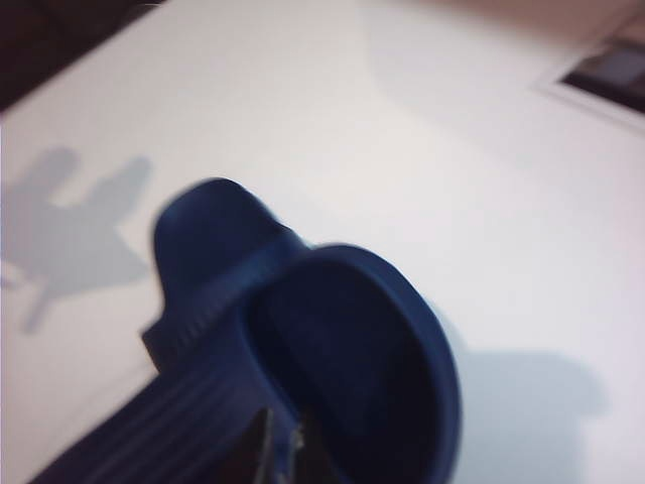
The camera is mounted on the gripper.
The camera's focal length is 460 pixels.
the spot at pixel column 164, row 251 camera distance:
33.5 cm.
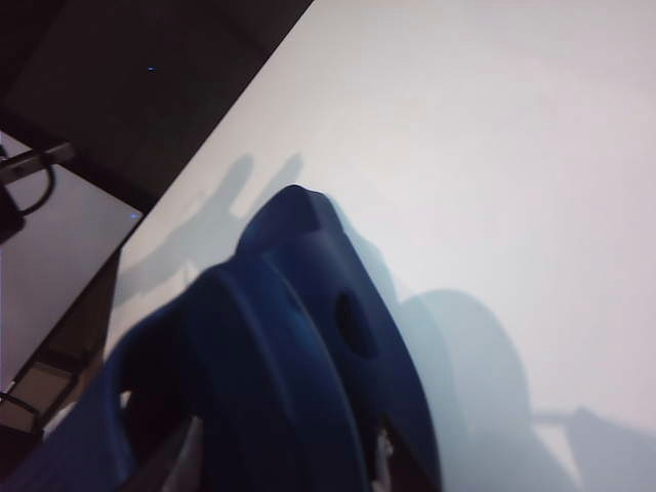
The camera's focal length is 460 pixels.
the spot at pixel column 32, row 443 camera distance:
56.0 cm.
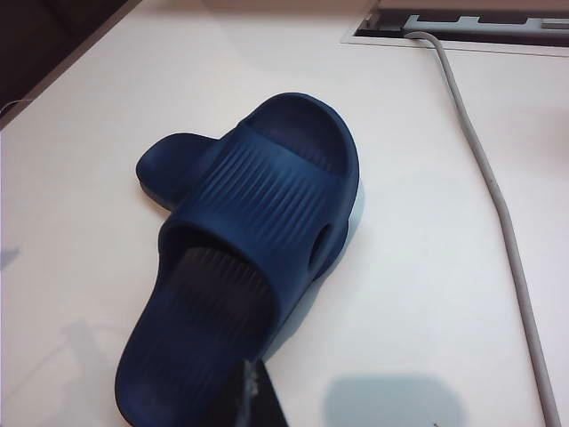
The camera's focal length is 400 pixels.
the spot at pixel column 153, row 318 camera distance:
30.2 cm.
